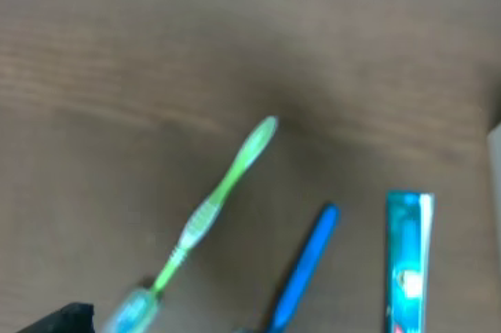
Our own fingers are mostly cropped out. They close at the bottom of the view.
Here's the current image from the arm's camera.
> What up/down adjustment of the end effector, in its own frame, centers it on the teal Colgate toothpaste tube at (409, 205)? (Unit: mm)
101 millimeters down
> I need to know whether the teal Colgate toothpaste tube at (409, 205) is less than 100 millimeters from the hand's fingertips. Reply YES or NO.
NO
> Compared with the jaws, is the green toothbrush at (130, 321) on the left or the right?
left
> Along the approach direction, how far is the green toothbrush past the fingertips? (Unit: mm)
133 millimeters
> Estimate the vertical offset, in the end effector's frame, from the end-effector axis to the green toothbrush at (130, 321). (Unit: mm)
135 millimeters down
